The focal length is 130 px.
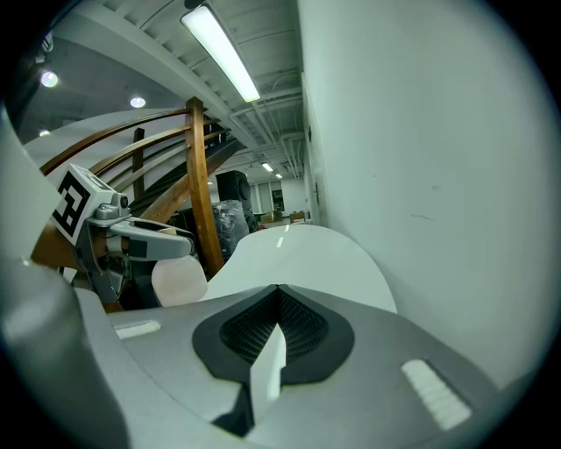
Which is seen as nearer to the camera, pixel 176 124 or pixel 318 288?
pixel 318 288

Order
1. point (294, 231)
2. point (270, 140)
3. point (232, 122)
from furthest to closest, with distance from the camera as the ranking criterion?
point (270, 140)
point (232, 122)
point (294, 231)

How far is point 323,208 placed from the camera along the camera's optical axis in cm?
140.2

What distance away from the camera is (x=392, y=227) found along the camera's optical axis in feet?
0.847

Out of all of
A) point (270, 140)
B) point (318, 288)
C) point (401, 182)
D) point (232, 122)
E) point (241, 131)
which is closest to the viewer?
point (401, 182)

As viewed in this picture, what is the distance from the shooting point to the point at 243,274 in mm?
419

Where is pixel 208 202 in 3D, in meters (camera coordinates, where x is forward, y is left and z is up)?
(1.276, 0.759, 0.226)

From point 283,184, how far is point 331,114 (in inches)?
125.97

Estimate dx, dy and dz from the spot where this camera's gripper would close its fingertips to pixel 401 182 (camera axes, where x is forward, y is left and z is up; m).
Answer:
(0.099, -0.248, 0.135)

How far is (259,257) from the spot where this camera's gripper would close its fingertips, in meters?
0.450

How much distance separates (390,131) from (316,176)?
1.397 meters

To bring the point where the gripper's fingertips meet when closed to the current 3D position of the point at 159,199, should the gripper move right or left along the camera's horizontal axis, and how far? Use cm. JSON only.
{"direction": "left", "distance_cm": 100.2}

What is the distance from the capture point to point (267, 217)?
389.5cm

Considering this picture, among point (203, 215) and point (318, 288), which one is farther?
point (203, 215)

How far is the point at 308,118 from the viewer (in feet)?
4.207

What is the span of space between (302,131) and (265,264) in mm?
2509

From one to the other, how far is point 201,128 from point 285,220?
332.7 cm

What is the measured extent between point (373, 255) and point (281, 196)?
350.0 cm

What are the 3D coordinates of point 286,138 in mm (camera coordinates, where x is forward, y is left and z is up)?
(2229, -95, 1598)

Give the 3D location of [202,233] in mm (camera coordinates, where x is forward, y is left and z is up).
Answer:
(1260, 808, -102)

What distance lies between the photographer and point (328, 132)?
66.2cm

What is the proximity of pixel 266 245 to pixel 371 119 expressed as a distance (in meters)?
0.637

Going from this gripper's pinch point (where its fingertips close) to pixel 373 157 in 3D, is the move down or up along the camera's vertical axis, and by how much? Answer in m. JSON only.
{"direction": "up", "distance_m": 0.230}

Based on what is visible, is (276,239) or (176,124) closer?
(276,239)

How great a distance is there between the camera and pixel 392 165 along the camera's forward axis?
8.83 inches

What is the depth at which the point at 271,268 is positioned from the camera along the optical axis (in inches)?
17.21

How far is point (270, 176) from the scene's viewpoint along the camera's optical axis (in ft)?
10.867
